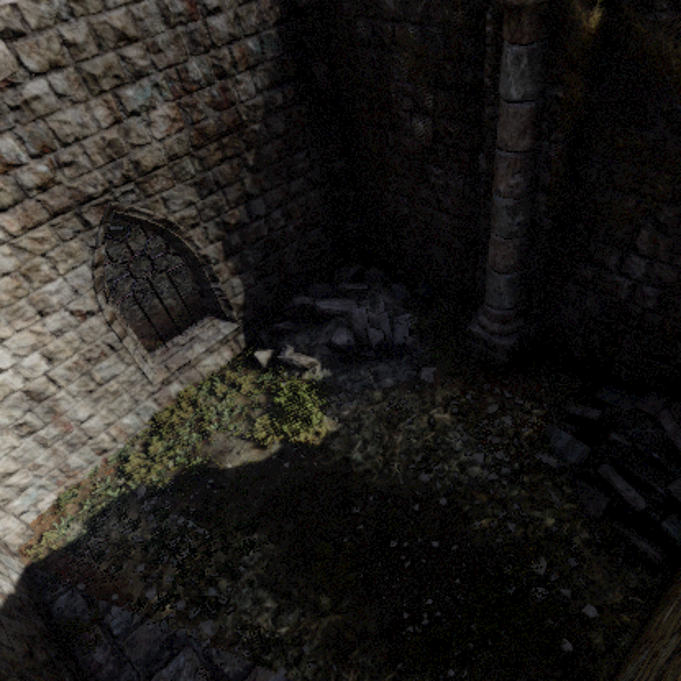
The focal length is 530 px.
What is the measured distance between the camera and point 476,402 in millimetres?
9515

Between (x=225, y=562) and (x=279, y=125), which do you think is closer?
(x=225, y=562)

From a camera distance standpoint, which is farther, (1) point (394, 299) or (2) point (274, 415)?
(1) point (394, 299)

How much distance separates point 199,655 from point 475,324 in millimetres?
7078

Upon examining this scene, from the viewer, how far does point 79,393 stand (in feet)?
32.0

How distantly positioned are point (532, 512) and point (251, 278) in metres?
7.09

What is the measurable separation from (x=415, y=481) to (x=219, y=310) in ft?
17.8

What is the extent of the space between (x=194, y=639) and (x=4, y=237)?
6314mm

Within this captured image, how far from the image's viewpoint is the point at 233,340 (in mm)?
11601

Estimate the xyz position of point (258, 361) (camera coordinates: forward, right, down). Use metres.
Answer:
(11.20, -1.61, 0.51)

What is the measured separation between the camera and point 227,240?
10490 mm

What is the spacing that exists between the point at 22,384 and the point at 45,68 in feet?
15.1

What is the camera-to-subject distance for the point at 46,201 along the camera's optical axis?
8.17m

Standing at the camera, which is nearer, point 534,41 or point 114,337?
point 534,41

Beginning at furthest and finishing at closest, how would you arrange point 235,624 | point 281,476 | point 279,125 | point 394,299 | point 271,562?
point 394,299 > point 279,125 > point 281,476 > point 271,562 > point 235,624

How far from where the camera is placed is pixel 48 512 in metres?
10.1

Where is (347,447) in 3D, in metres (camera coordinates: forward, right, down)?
(9.52, 0.18, 1.99)

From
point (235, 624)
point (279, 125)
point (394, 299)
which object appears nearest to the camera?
point (235, 624)

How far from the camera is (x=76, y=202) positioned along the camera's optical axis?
844cm

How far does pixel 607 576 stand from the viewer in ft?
22.7

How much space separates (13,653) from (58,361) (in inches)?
172

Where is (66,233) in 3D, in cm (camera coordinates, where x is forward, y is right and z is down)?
(859, -398, -152)

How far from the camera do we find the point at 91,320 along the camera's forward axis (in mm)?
9388
